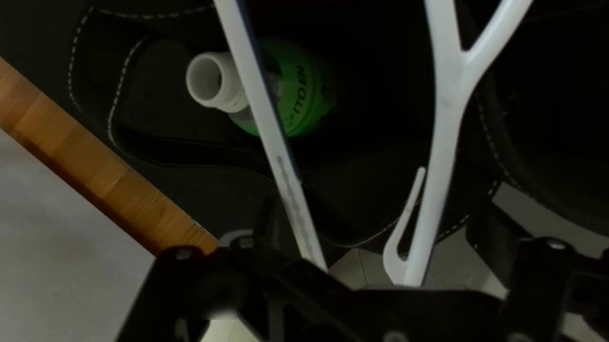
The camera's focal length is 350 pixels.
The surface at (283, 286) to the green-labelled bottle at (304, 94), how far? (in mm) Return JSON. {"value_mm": 140}
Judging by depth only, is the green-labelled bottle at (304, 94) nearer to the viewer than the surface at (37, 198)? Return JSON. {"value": true}
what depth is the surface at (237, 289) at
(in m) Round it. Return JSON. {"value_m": 0.11}
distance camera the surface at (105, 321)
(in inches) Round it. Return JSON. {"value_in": 29}
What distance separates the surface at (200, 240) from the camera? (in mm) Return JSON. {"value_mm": 1013}
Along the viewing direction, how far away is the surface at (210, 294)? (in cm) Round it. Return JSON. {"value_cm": 11}
